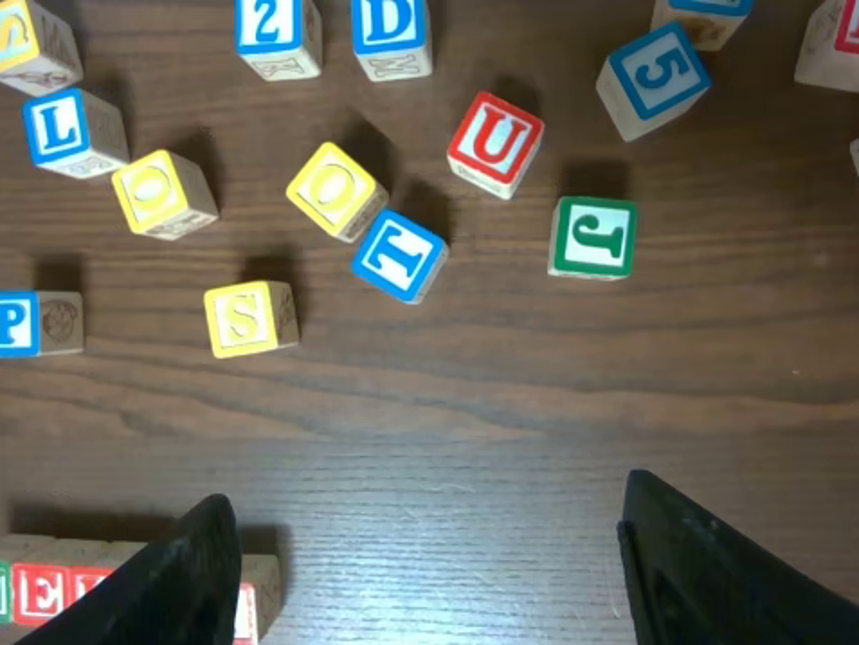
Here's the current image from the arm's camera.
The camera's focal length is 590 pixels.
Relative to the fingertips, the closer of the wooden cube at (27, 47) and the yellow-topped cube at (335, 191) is the yellow-topped cube.
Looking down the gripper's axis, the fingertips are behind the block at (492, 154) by one hundred seventy-one millimetres.
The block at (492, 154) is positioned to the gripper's right.
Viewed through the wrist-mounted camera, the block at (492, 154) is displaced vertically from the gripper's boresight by thirty-five millimetres up.
